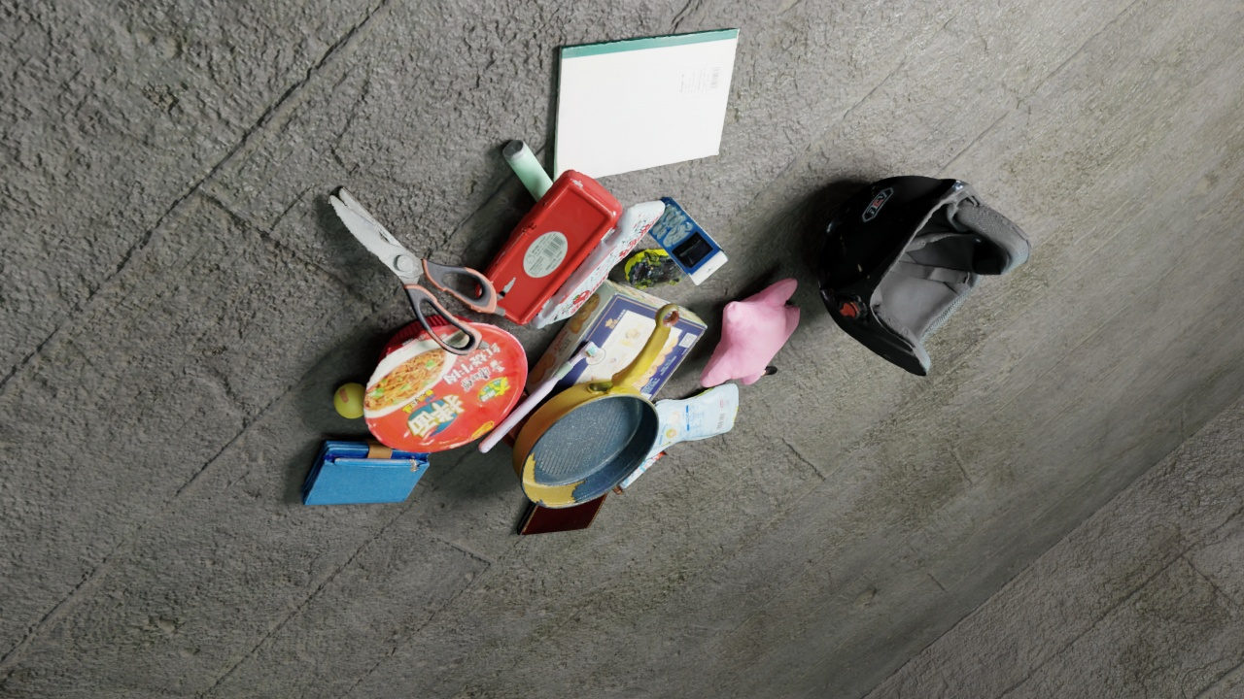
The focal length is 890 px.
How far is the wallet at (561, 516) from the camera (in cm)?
134.2
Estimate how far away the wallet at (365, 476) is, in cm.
109.0
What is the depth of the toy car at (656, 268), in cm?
110.0
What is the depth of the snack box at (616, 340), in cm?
115.8
